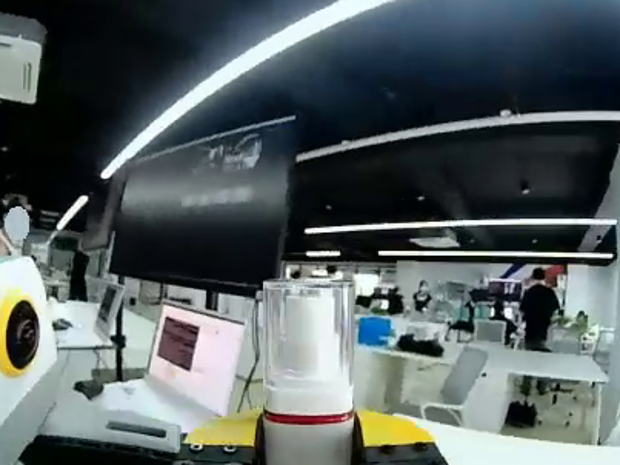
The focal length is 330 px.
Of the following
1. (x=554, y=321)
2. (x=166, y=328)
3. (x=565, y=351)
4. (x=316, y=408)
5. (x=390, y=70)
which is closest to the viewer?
(x=316, y=408)

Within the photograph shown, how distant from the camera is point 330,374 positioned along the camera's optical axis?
0.285 feet

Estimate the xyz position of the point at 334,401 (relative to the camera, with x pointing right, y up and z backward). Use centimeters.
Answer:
(0.7, -4.9, -8.6)

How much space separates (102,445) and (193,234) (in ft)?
1.999

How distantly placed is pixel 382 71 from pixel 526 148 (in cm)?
161.8

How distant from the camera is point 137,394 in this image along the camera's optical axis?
0.666 metres

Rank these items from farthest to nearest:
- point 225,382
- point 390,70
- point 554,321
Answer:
point 554,321, point 390,70, point 225,382

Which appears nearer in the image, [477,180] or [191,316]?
[191,316]

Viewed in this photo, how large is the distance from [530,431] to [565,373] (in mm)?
882

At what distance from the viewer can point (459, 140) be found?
2.827 m

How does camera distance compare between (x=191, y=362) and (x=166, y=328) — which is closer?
(x=191, y=362)

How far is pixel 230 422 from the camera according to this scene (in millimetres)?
93

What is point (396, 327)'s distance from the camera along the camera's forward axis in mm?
2827

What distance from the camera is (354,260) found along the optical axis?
18.681 ft

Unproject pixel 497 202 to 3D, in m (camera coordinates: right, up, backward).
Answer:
(2.541, 0.469, -3.905)

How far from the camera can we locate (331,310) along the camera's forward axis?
90 millimetres

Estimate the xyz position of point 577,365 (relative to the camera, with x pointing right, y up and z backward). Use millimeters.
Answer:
(2291, -1045, -1890)

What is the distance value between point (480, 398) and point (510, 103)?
2.379 meters

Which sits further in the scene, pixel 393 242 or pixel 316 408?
pixel 393 242

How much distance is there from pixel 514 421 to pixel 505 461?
2538 millimetres

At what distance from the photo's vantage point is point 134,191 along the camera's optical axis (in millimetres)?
837

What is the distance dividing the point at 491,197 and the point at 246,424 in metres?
4.497

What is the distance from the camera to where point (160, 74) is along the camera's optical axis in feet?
7.458
